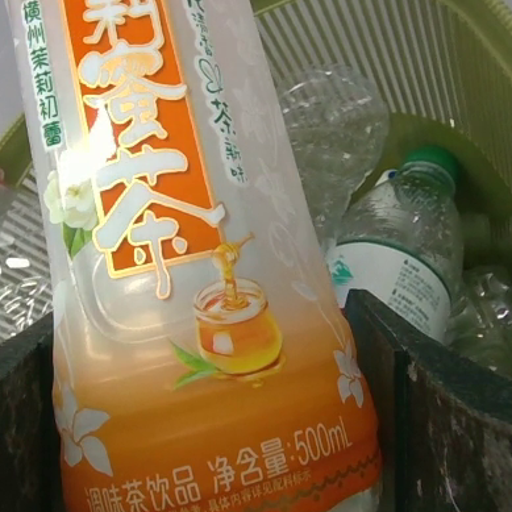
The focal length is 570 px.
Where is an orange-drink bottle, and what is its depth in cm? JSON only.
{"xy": [213, 411], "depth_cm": 8.8}
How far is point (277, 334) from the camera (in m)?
0.094
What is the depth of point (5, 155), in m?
0.285
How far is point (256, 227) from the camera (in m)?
0.100
